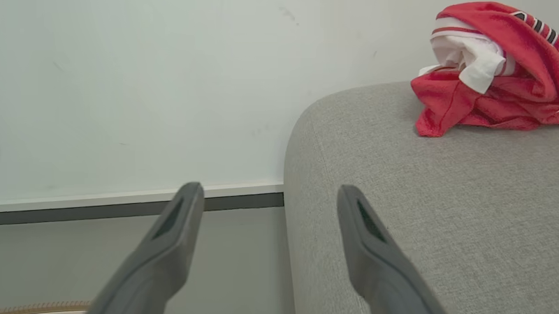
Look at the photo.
I'm wondering how far the spot at pixel (390, 212) is from the spot at pixel (408, 95). (in cm) Tell me briefly.
Looks like 22.1 cm.
What's the range from the camera to the seat at (527, 243)? (in cm) Answer in a sentence.
The camera is 22.9 cm from the seat at (527, 243).
From the camera, how far is the spot at pixel (408, 95)? (in cm) Answer in a sentence.
It's about 45.0 cm away.
Work out how far the spot at pixel (266, 158) is from the camera's viewpoint. (in cm) Tell me briefly.
Approximately 75.8 cm.
